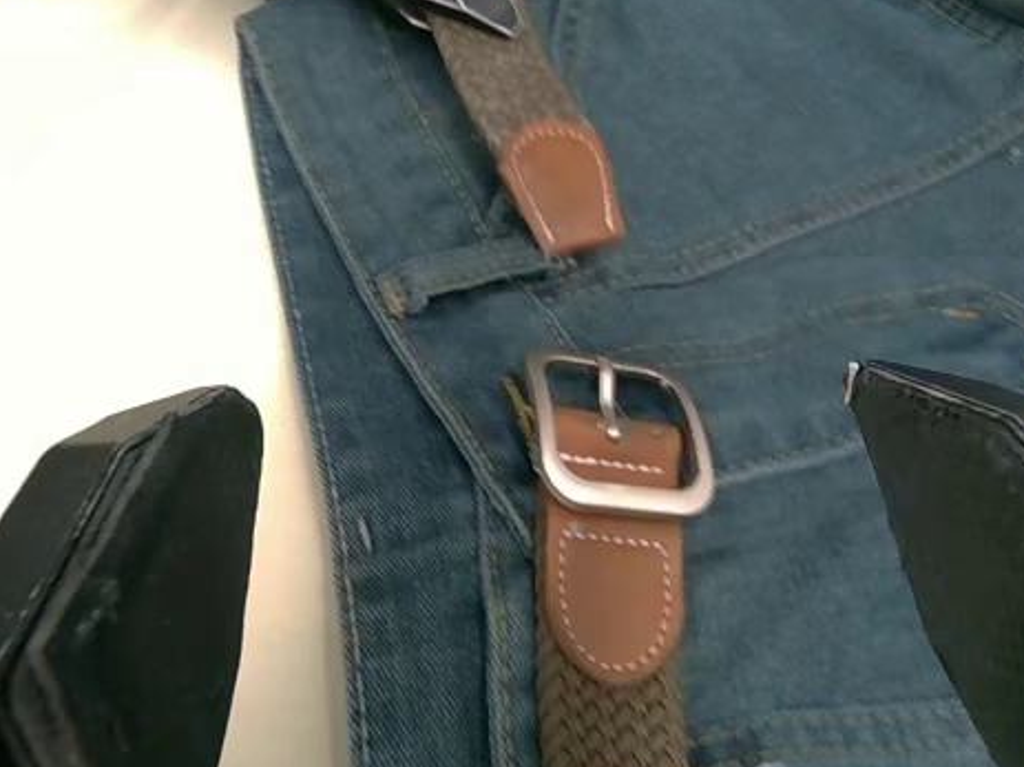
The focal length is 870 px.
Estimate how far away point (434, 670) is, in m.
0.179
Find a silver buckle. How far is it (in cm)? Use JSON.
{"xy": [604, 496], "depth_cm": 17.9}
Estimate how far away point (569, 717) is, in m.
0.164
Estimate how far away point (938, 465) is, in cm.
8.3
